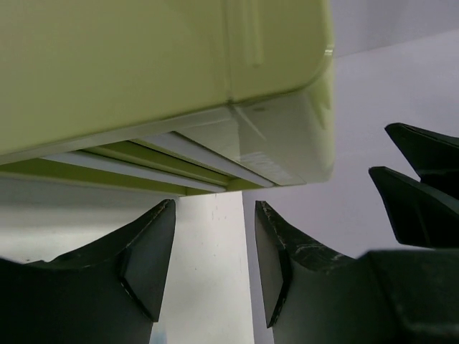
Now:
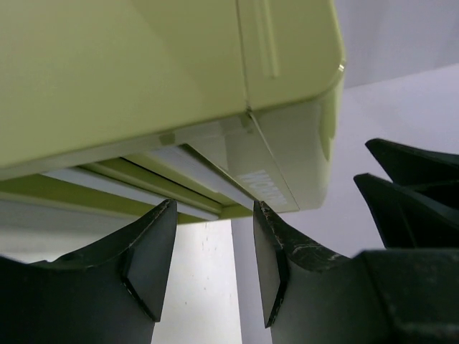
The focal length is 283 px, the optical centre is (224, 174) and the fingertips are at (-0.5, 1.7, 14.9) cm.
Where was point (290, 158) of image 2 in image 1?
[285, 141]
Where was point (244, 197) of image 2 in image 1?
[247, 173]
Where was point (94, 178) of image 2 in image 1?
[96, 160]
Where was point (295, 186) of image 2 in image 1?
[297, 164]
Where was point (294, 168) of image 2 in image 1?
[292, 149]
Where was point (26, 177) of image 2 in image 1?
[27, 160]
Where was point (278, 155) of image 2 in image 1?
[271, 139]
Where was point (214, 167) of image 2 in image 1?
[210, 149]
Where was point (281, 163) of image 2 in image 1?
[276, 145]
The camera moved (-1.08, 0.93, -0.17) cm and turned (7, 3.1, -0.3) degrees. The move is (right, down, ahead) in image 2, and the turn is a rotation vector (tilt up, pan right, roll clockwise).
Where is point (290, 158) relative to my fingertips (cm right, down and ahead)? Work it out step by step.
In image 1: (285, 141)
Lens distortion: small
Corrected for the turn = (285, 141) rotated by (-7, -3.1, 0.3) degrees = (269, 176)
Disparity in x = 269 - 290 = -21 px
Pixels from centre = 269 - 224 = 45 px
Depth = (focal length · move right - pixels from centre · move ahead) / disparity = (283 · (-1.08) - 45 · (-0.17)) / (-21) = (-305.64 - (-7.65)) / (-21) = -297.99 / (-21) = 14.2 cm
Right of the camera = (x - centre x) · depth / focal length = (290 - 224) · 14.2 / 283 = 3.3 cm
Down from the camera = (y - centre y) · depth / focal length = (158 - 174) · 14.2 / 283 = -0.8 cm
Offset = (right, down, depth) - fingertips = (3.3, -0.8, 14.2) - (-0.5, 1.7, 14.9) = (3.8, -2.5, -0.7) cm
Between the fingers? no
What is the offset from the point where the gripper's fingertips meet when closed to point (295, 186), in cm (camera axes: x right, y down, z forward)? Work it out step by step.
In image 1: (297, 164)
Lens distortion: small
Corrected for the turn = (297, 164) rotated by (-7, -3.1, 0.3) degrees = (281, 199)
Disparity in x = 281 - 295 = -14 px
Pixels from centre = 281 - 224 = 57 px
Depth = (focal length · move right - pixels from centre · move ahead) / disparity = (283 · (-1.08) - 57 · (-0.17)) / (-14) = (-305.64 - (-9.69)) / (-14) = -295.95 / (-14) = 21.1 cm
Right of the camera = (x - centre x) · depth / focal length = (295 - 224) · 21.1 / 283 = 5.3 cm
Down from the camera = (y - centre y) · depth / focal length = (186 - 174) · 21.1 / 283 = 0.9 cm
Offset = (right, down, depth) - fingertips = (5.3, 0.9, 21.1) - (-0.5, 1.7, 14.9) = (5.8, -0.8, 6.2) cm
Between the fingers? no
